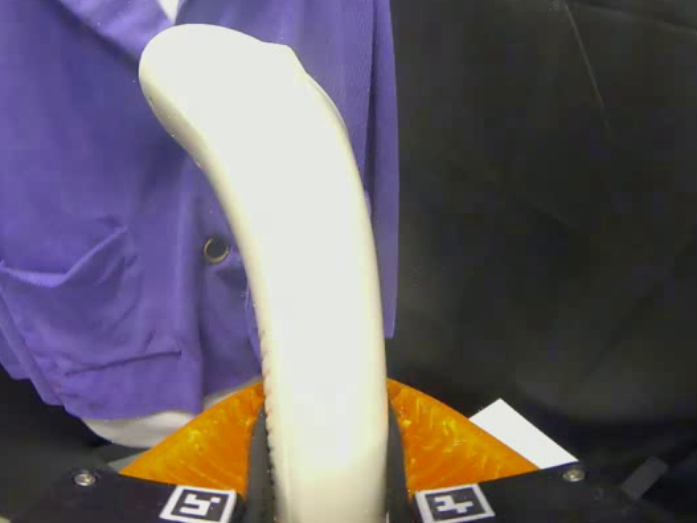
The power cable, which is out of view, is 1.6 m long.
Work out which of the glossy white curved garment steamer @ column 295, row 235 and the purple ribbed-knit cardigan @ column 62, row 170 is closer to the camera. glossy white curved garment steamer
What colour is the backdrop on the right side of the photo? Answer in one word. Black
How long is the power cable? The power cable is 1.6 m long.
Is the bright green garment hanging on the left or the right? The garment is on the left, but it is purple rather than green.
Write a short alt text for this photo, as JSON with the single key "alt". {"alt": "A glossy white curved object held upright between orange gripper fingers, with a purple garment behind it on the left"}
